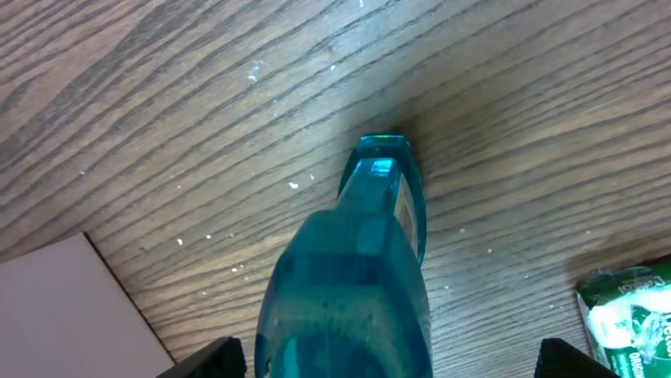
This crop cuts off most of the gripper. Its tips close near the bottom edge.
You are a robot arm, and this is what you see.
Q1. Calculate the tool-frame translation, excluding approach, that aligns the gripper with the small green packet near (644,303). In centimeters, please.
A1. Move the gripper 12.3 centimeters to the right and 4.2 centimeters down.

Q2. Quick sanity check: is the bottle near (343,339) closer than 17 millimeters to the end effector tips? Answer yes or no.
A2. No

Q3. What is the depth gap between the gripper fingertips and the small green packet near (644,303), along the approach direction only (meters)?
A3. Looks like 0.079 meters.

